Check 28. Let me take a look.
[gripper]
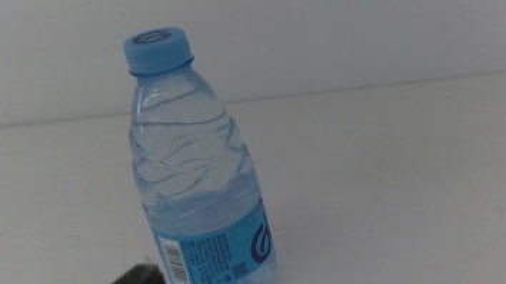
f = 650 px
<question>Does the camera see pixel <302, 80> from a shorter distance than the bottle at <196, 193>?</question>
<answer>No.</answer>
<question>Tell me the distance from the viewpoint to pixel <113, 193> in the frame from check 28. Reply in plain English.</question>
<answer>Seen from the camera, pixel <113, 193> in the frame from check 28 lies at a depth of 54.8 centimeters.</answer>
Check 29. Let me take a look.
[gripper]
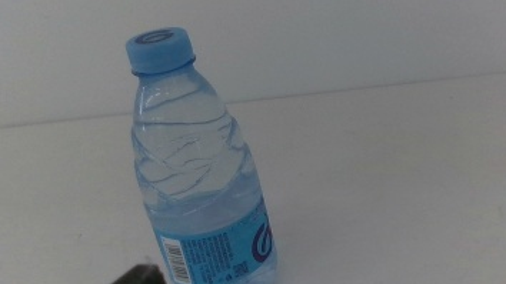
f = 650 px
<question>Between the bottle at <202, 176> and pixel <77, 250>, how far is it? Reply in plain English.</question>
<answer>Going straight from pixel <77, 250> to the bottle at <202, 176> covers 17.6 centimeters.</answer>
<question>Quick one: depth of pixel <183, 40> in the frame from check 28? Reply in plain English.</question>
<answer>By my estimate, pixel <183, 40> in the frame from check 28 is 33.5 centimeters from the camera.</answer>
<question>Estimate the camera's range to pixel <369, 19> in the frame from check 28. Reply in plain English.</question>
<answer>By my estimate, pixel <369, 19> in the frame from check 28 is 60.3 centimeters from the camera.</answer>
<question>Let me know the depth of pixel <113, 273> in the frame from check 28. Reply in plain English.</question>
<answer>The z-distance from the camera to pixel <113, 273> in the frame from check 28 is 45.0 centimeters.</answer>
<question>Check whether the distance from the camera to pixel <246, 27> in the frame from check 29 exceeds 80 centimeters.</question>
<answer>No.</answer>
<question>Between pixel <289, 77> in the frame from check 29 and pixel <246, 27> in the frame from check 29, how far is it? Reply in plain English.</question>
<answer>A straight line from pixel <246, 27> in the frame from check 29 to pixel <289, 77> in the frame from check 29 would be 6.5 centimeters long.</answer>
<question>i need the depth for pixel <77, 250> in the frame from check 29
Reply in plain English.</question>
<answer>Pixel <77, 250> in the frame from check 29 is at a depth of 48.2 centimeters.</answer>
